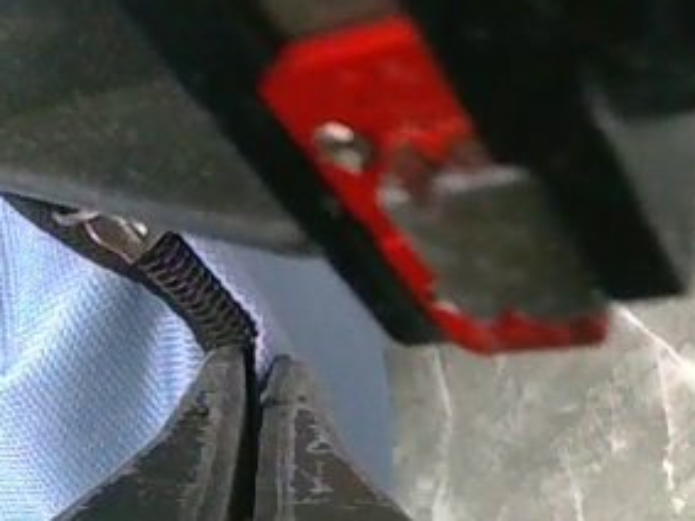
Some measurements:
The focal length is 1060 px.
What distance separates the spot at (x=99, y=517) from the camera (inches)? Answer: 3.5 in
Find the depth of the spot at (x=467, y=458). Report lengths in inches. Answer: 10.5 in
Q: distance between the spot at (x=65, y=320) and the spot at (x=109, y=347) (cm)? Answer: 0.9 cm
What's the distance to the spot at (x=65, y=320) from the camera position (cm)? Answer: 18.0 cm
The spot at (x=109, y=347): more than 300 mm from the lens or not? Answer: nope
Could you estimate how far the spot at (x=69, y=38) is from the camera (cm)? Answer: 7.8 cm
